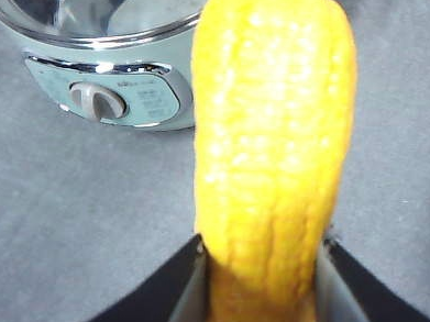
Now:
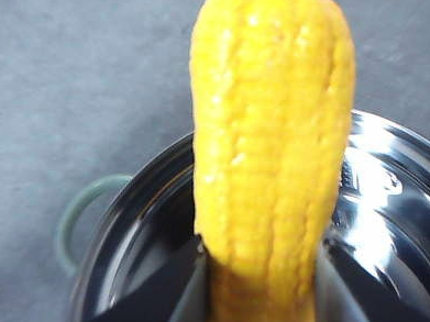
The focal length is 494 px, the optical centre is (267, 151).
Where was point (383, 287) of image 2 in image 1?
on the gripper
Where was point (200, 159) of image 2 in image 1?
moved
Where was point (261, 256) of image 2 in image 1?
moved
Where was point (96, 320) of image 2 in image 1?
on the gripper
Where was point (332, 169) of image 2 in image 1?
moved
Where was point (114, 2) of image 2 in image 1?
out of view
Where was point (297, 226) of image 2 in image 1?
moved
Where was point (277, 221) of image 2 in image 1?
moved
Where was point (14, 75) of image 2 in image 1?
out of view
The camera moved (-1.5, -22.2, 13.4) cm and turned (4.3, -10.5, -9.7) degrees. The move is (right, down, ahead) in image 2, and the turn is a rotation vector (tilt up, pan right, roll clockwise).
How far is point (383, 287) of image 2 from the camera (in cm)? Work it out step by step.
In image 1: it moves with the camera, so can't triangulate
Depth by eye ≈ 10.2 cm
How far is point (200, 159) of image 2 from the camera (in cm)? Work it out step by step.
In image 1: it moved, so can't triangulate
Depth by eye ≈ 11.5 cm
